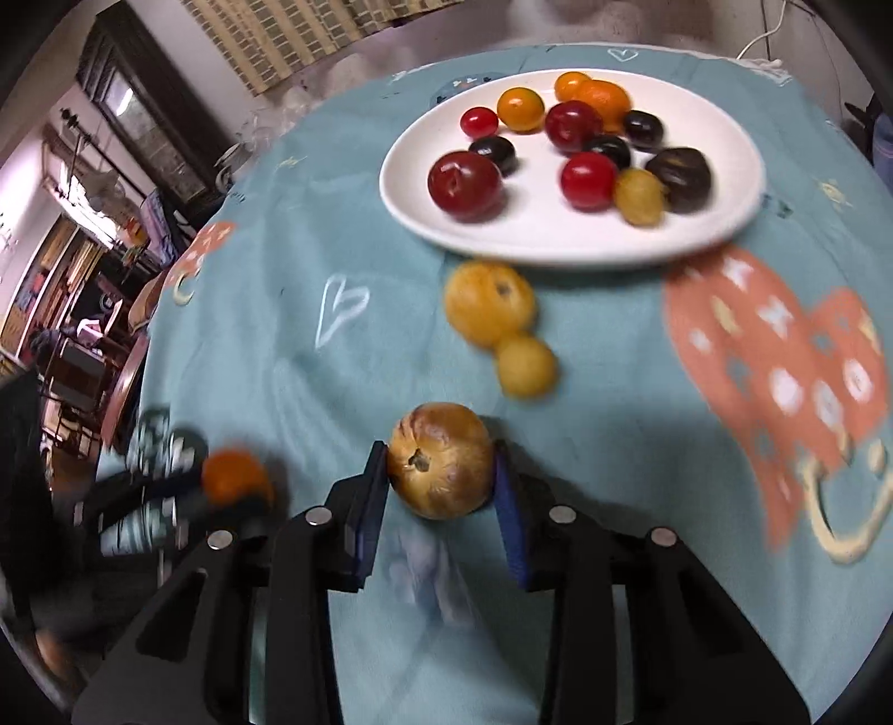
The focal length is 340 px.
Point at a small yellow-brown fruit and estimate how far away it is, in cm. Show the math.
Position in the image: (441, 446)
Edges: (388, 460), (493, 460)
Apparent size = 493 − 388 = 105 px
True size ≈ 3.6 cm
Depth = focal length × true size ÷ apparent size = 340 × 3.6 ÷ 105 = 11.7 cm
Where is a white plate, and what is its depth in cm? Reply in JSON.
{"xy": [537, 230], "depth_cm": 17.0}
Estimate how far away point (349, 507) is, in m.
0.084
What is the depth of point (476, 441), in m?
0.113
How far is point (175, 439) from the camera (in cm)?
20.4
